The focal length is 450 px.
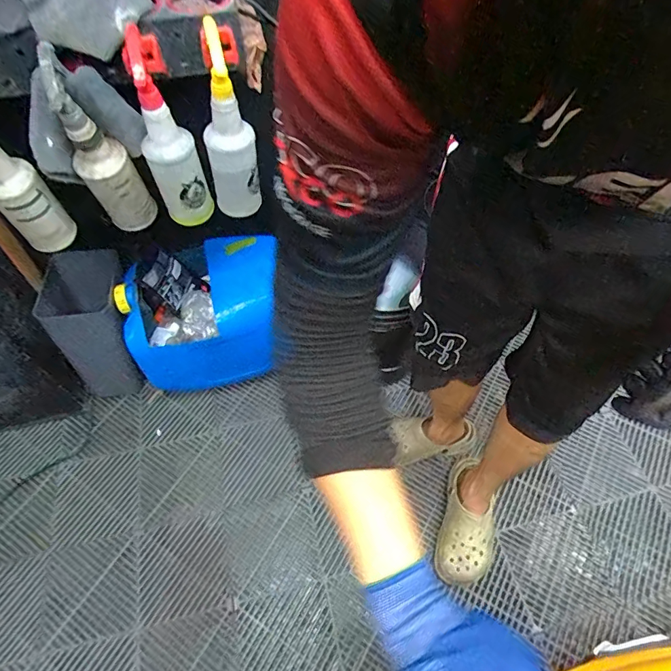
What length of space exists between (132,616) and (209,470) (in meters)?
0.32

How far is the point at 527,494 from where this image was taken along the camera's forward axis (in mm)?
1042

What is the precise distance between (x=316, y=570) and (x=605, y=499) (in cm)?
66.9

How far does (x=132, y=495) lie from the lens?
1.05 metres

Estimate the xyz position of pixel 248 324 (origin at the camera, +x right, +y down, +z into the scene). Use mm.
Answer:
(-198, -24, 1026)

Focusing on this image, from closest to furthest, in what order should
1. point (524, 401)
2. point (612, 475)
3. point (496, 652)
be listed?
1. point (496, 652)
2. point (524, 401)
3. point (612, 475)

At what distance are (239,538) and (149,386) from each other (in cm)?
46.9

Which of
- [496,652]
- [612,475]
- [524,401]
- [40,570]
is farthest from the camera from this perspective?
[612,475]

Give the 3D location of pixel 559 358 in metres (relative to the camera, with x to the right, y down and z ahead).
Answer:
(0.307, 0.031, 0.620)

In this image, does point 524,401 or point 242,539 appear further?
point 242,539

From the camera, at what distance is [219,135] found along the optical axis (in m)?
0.71

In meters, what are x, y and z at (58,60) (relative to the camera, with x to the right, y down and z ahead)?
(-0.355, -0.351, 0.578)

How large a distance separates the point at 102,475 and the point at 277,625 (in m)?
0.53

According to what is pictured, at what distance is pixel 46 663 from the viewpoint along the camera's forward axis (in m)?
0.88

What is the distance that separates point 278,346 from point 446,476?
19.99 inches

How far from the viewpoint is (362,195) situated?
275mm

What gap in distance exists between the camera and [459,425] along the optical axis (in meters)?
1.05

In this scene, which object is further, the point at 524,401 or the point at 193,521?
the point at 193,521

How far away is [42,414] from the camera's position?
1.09m

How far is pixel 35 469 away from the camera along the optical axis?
3.546 ft

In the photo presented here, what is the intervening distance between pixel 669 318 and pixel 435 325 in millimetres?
281

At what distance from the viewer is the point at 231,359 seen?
1038mm
